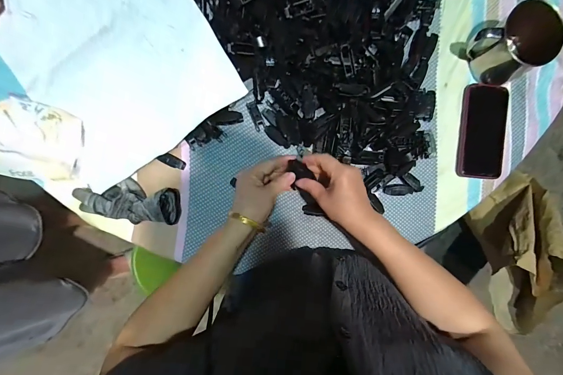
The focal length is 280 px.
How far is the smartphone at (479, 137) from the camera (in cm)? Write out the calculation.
Edge pixels: (486, 85), (477, 179)
Real span parallel to the image plane: about 16.5 cm
Apparent span = sqrt((486 - 477)^2 + (179 - 85)^2) = 94 px
Distance = focal length * real span / apparent span = 280 * 16.5 / 94 = 49.1 cm
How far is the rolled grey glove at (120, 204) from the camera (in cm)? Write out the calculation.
Edge pixels: (74, 189), (181, 214)
Real span parallel to the image plane: about 17.1 cm
Apparent span = sqrt((181 - 74)^2 + (214 - 189)^2) = 110 px
Distance = focal length * real span / apparent span = 280 * 17.1 / 110 = 43.5 cm
